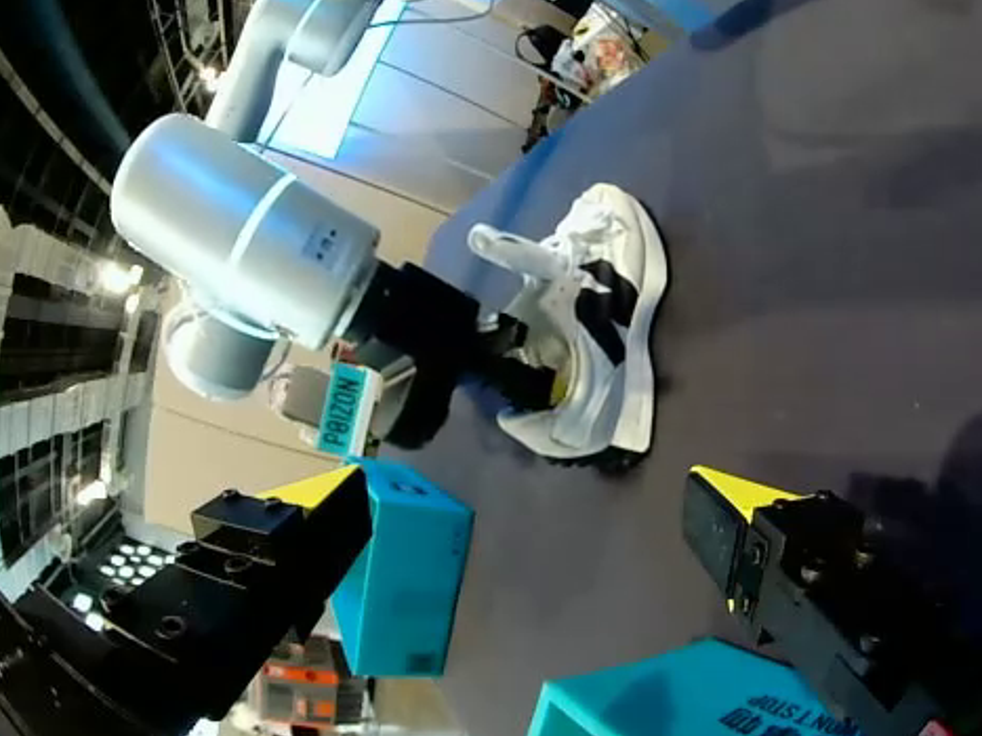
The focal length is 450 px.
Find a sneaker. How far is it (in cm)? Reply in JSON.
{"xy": [596, 280], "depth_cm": 38.5}
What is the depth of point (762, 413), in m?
0.28
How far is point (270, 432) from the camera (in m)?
2.19
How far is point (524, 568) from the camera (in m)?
0.45
